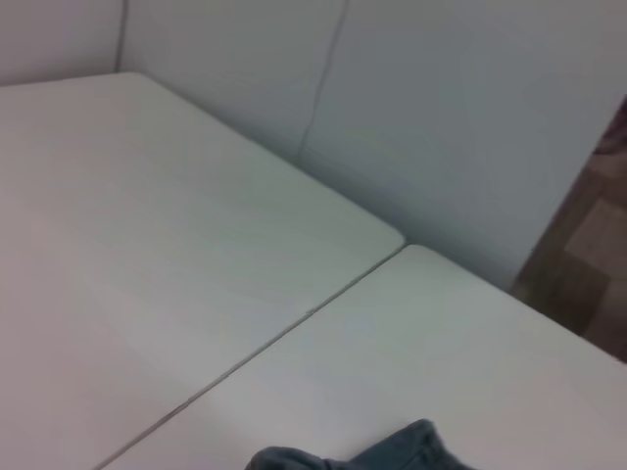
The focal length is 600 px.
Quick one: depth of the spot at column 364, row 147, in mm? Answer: ~868 millimeters
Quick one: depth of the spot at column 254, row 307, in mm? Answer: ~628 millimeters
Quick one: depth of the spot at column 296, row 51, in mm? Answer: ~872 millimeters
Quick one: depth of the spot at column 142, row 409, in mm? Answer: ~491 millimeters
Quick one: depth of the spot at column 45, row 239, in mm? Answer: ~629 millimeters
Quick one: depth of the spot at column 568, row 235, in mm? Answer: ~2465 millimeters
